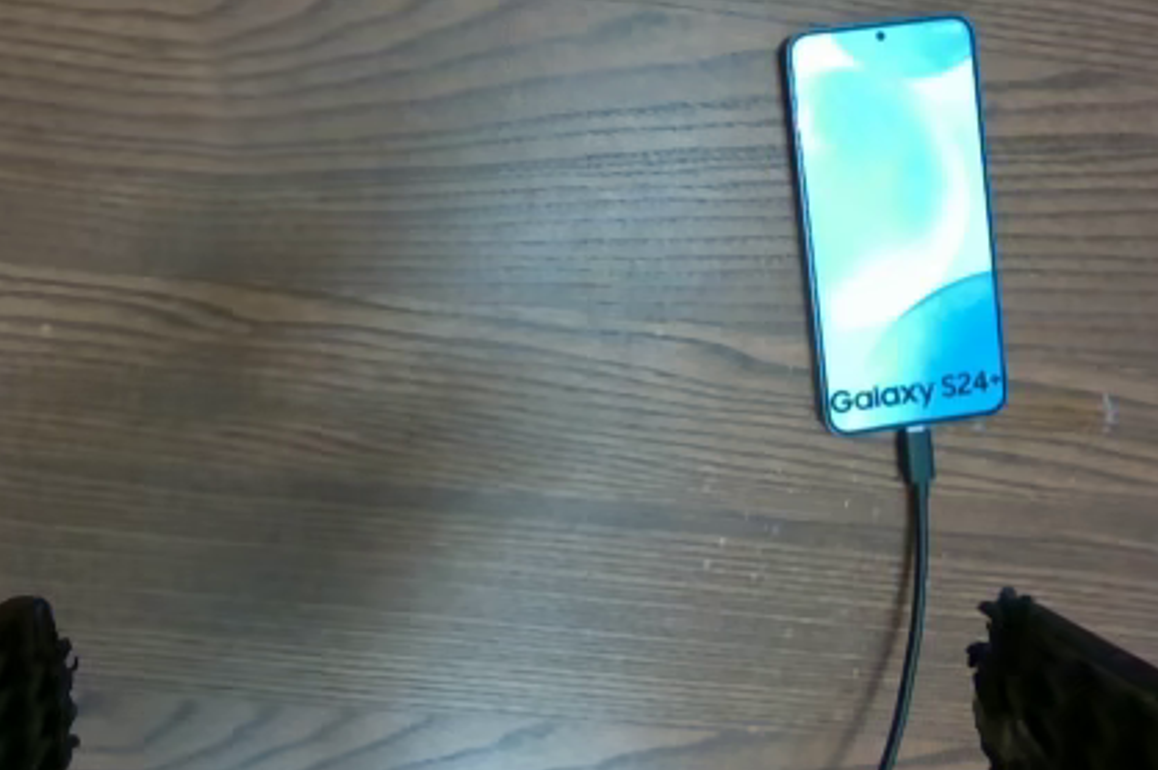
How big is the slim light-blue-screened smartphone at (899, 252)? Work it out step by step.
True span ≈ 15.5 cm
Opposite edges: (876, 26), (918, 423)
Span in the image = √((918 - 876)² + (423 - 26)²) = 399 px
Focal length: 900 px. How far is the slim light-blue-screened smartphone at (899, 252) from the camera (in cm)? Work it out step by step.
Depth = focal length · true span / span in the image = 900 · 15.5 / 399 = 35.0 cm
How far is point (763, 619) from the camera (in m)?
0.364
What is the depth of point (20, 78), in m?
0.329
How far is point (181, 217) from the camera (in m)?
0.337
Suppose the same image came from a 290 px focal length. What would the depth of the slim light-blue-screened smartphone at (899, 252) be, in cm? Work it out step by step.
Depth = focal length · true span / span in the image = 290 · 15.5 / 399 = 11.3 cm
